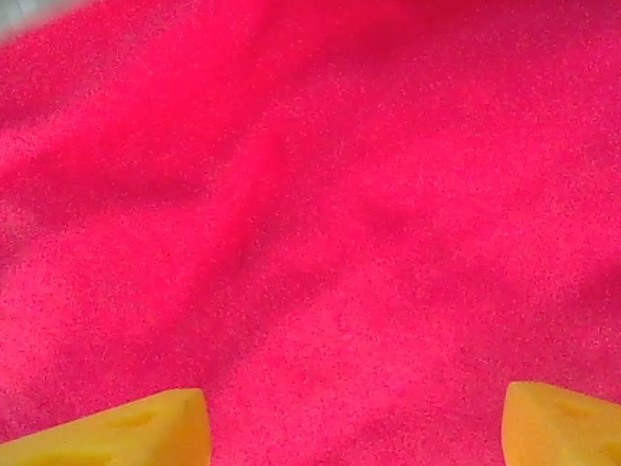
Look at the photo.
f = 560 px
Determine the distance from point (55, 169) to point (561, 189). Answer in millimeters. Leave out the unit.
251

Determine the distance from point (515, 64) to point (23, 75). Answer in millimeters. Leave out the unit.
264

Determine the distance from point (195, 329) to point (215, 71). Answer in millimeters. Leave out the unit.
116

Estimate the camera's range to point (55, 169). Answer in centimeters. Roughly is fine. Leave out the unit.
30

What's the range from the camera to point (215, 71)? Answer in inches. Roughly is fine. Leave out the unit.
10

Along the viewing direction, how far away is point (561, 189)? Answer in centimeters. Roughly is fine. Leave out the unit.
18

